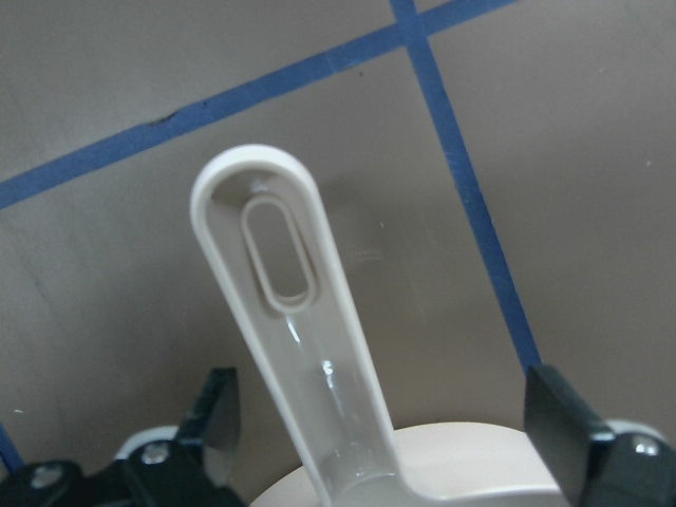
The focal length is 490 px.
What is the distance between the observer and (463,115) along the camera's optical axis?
8.43 inches

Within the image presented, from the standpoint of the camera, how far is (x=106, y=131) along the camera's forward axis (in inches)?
8.05

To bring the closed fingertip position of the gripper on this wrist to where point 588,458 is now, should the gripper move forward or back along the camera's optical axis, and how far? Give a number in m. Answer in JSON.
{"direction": "back", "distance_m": 0.052}

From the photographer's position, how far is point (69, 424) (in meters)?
0.22

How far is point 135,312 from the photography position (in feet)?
0.71

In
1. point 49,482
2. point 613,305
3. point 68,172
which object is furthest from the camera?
point 613,305

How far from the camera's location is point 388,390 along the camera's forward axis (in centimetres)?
23.0

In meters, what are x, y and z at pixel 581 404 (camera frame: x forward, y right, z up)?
(0.117, 0.056, -0.036)

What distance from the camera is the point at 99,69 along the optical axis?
201 mm

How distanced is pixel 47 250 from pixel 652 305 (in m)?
0.28

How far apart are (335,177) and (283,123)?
0.03m

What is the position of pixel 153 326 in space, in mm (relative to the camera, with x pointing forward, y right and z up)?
(218, -85, -33)

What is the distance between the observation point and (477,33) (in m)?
0.21

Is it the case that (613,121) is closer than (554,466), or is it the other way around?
(554,466)

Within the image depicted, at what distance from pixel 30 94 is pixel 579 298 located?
0.835 ft

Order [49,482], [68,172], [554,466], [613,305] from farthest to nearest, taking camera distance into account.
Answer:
[613,305]
[68,172]
[554,466]
[49,482]

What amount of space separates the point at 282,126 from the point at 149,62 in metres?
0.06

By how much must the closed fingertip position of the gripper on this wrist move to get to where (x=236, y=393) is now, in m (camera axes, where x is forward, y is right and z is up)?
(-0.017, -0.043, -0.002)

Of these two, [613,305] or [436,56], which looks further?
[613,305]

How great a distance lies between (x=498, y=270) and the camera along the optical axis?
0.23 meters

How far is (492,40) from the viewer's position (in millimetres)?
211

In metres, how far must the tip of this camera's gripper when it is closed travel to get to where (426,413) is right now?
0.09

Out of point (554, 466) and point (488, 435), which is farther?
point (488, 435)

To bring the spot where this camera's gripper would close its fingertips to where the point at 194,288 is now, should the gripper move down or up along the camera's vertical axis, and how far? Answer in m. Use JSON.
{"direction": "up", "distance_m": 0.023}

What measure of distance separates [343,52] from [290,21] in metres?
0.03

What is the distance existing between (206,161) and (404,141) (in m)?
0.09

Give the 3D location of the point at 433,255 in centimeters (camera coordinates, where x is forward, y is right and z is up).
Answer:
(22.2, 3.9, -0.1)
